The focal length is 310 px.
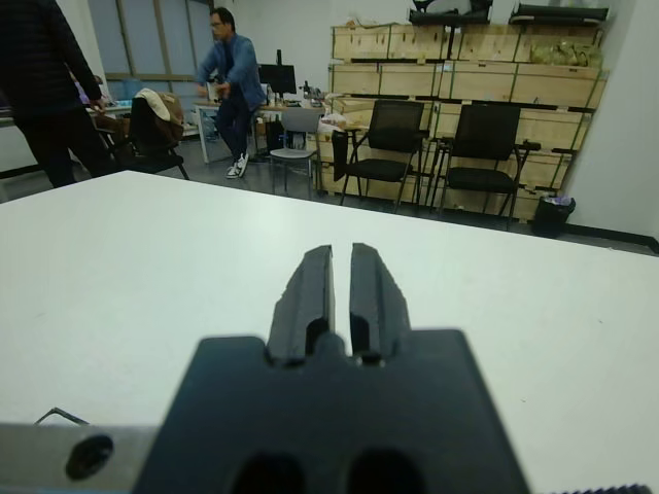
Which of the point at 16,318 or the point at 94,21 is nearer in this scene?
the point at 16,318

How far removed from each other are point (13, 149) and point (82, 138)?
8.115 ft

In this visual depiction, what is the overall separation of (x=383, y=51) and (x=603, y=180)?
6.612 feet

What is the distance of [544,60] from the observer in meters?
2.165

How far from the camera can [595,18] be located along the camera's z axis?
189.9 cm

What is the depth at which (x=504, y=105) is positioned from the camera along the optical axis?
224.9 cm

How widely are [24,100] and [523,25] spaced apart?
304.7cm

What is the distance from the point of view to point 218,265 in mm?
430

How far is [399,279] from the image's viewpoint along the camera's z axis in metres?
0.409

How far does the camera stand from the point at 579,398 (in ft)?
0.841

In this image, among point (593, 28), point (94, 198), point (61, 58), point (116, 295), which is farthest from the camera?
point (593, 28)

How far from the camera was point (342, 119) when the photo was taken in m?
2.836

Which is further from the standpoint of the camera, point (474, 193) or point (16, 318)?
point (474, 193)

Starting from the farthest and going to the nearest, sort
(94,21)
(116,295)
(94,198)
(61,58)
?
(94,21) > (61,58) > (94,198) > (116,295)

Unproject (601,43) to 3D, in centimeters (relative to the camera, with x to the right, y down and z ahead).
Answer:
(179.5, -151.2, 200.8)

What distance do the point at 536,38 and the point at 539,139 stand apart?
2.291 ft

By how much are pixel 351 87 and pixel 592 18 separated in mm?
1825

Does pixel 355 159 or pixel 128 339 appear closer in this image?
pixel 128 339

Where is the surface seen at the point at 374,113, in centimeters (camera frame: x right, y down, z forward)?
(28.7, -125.2, 253.8)

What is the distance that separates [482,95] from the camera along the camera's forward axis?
230.6 centimetres

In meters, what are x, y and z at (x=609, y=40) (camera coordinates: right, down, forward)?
(1.778, -1.478, 1.926)

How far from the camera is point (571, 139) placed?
2.169 meters

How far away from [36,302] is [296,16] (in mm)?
4479
